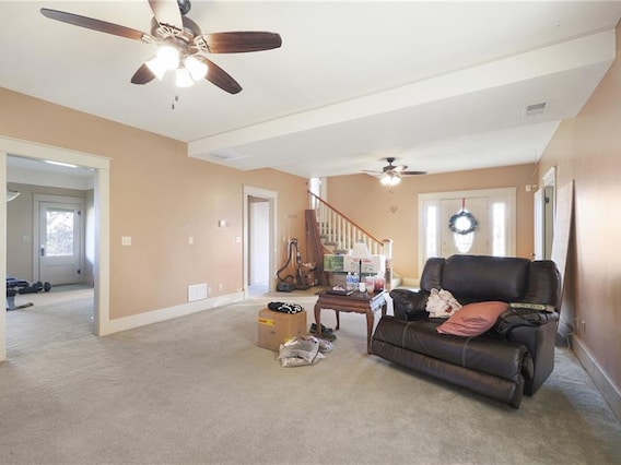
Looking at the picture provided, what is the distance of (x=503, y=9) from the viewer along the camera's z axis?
2100 mm

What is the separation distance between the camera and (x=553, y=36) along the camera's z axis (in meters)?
2.39

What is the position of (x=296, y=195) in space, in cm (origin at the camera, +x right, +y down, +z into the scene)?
(-34, -87, 748)

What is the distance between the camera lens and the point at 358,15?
2141mm

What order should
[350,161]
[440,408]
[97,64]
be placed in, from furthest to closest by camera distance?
[350,161], [97,64], [440,408]

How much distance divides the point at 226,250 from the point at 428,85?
403cm

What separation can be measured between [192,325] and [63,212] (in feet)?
18.8

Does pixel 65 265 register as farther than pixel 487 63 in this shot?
Yes

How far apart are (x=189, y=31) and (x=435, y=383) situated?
3132 millimetres

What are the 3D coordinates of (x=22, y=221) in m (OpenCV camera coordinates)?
(-6.35, -0.25, 6.65)

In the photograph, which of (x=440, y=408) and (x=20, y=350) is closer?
(x=440, y=408)

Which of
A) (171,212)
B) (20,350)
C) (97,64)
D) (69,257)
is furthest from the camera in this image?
(69,257)

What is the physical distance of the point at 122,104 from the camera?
3432mm

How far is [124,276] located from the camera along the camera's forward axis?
4.01 meters

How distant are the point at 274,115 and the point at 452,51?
2.00 metres

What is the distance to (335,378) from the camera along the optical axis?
2697 mm

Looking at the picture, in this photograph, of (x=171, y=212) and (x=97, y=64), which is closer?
(x=97, y=64)

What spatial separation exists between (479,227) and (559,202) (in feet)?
10.6

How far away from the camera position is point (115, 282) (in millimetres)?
3914

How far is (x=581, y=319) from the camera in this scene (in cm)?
324

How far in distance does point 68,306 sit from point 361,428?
18.0 feet

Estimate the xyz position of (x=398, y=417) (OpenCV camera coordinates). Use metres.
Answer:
(0.59, 1.25, 2.15)

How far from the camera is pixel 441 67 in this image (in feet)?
9.14
